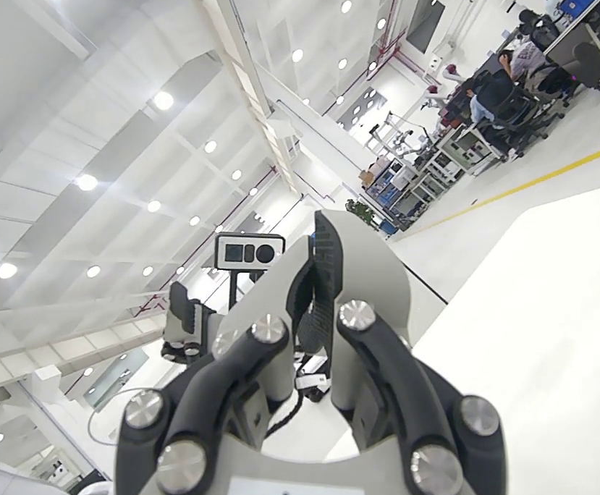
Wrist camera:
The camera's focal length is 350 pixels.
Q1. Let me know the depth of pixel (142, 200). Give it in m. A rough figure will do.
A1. 4.97 metres.

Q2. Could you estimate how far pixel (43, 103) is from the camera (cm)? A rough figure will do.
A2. 294 centimetres.

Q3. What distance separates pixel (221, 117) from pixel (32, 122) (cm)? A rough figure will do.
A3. 267 centimetres.

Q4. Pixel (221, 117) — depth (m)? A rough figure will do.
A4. 5.13 metres.

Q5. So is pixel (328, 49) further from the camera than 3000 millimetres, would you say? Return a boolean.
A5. True

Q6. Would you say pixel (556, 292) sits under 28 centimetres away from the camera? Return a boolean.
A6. False

